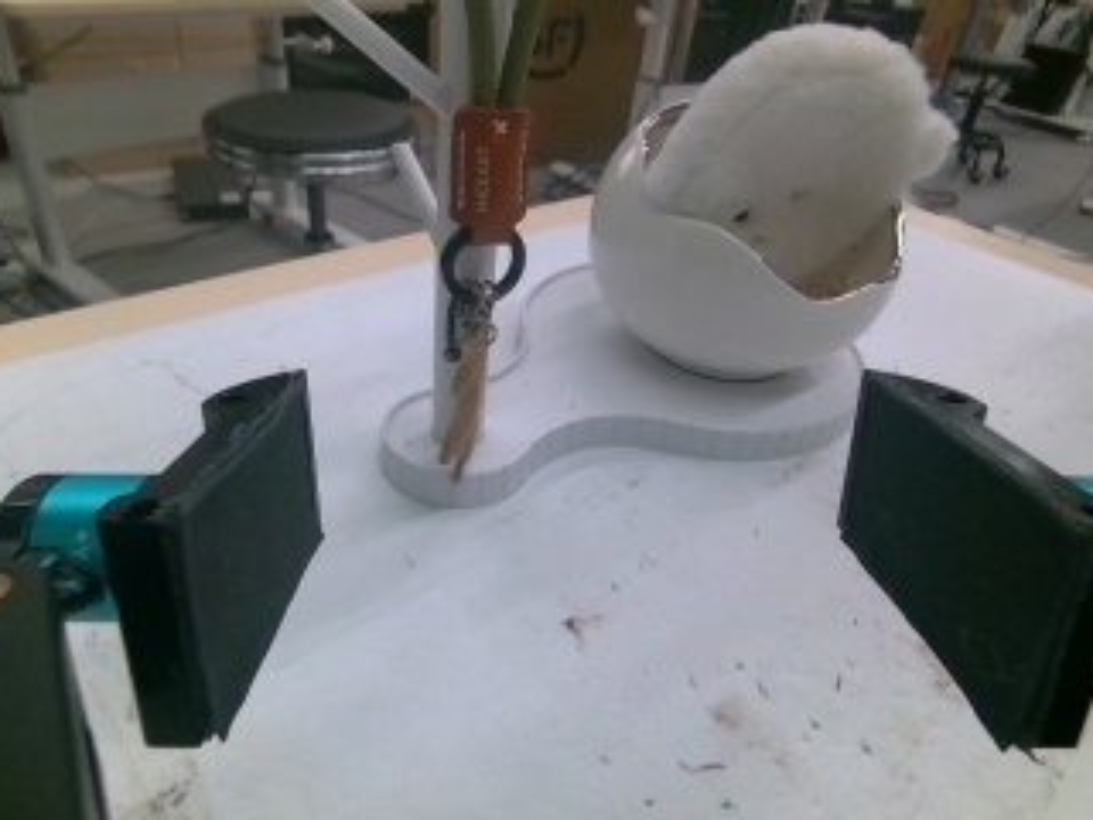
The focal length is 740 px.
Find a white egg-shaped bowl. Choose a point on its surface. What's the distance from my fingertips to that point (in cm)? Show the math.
Where the fingertips would meet: at (584, 451), depth ~ 11.2 cm
White egg-shaped bowl: at (695, 295), depth ~ 28.9 cm
Forward = object depth - fingertip depth = 28.9 - 11.2 = 17.7 cm
Right of the fingertips ~ 6.0 cm
Down from the fingertips ~ -5.0 cm
Distance = sqrt(forward**2 + right**2 + down**2) = sqrt(17.7**2 + 6.0**2 + (-5.0)**2) = 19.3 cm
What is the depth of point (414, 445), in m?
0.27
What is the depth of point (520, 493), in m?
0.28
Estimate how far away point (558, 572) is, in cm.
24.7
